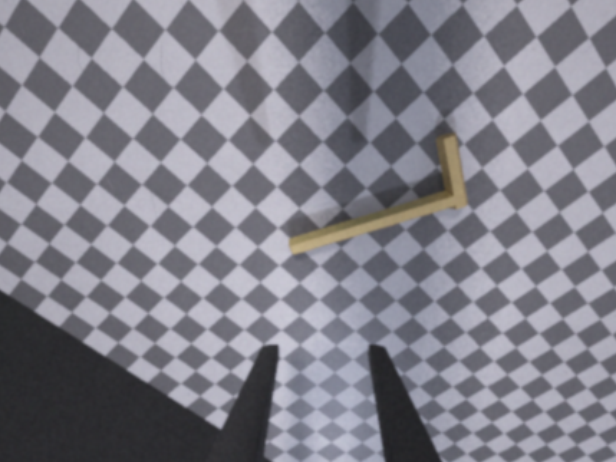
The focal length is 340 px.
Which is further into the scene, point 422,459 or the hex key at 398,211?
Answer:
the hex key at 398,211
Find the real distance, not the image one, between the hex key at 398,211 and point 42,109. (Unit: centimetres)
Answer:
approximately 15.1 cm
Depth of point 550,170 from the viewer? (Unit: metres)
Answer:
approximately 0.146 m
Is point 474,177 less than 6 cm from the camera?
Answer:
no
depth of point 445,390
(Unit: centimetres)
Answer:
approximately 19.8 cm
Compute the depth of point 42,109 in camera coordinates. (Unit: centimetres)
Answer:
approximately 14.2 cm
